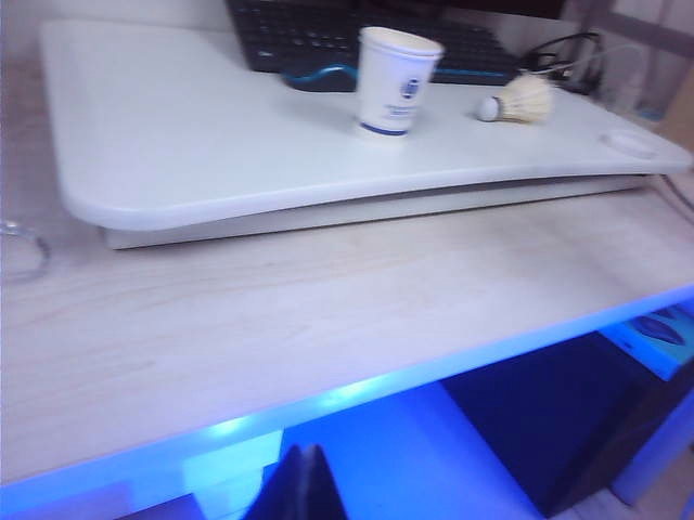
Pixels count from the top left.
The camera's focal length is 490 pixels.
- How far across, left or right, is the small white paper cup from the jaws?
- right: 4.2 centimeters
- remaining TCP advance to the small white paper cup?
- 39.4 centimeters
